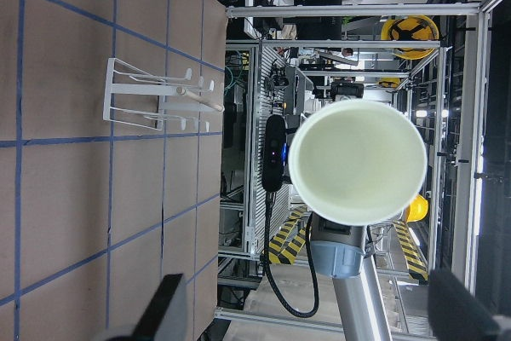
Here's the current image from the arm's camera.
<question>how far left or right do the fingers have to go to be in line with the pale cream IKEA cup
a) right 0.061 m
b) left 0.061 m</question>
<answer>a</answer>
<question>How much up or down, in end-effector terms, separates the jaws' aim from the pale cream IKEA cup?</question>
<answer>Up 0.014 m</answer>
